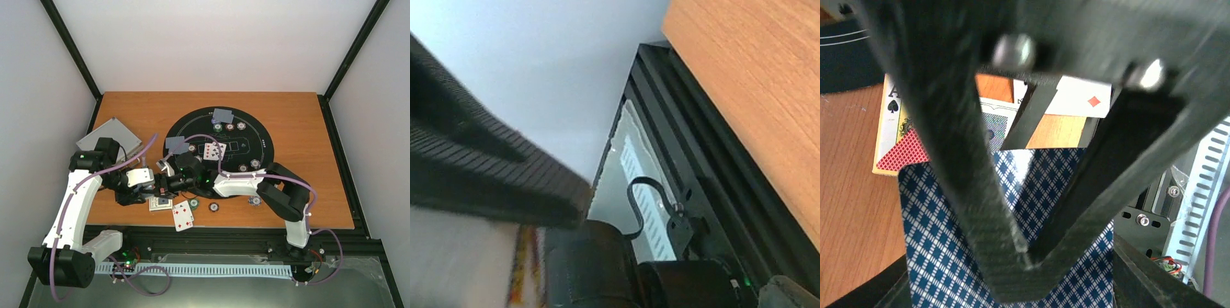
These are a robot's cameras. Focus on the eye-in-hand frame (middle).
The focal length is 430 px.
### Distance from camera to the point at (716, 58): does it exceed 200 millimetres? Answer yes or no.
Yes.

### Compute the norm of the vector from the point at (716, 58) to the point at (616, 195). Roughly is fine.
About 246 millimetres.

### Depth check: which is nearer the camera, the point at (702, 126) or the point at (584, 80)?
The point at (702, 126).

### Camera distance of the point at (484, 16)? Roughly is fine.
About 439 millimetres.

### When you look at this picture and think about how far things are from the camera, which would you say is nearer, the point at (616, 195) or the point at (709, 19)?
The point at (709, 19).

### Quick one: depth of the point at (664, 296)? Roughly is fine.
About 257 millimetres.

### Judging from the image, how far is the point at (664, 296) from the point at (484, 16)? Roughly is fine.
About 335 millimetres.

